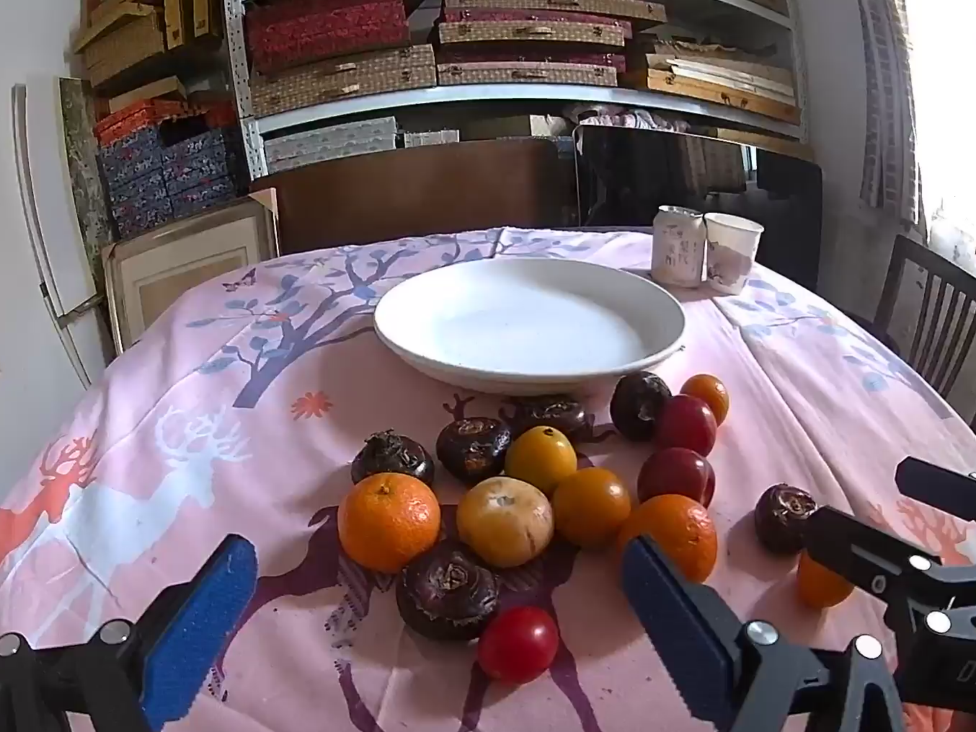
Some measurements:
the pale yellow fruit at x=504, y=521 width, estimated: 4 centimetres
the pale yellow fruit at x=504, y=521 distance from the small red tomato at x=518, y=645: 6 centimetres
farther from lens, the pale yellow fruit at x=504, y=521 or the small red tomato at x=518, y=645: the pale yellow fruit
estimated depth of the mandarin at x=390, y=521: 18 centimetres
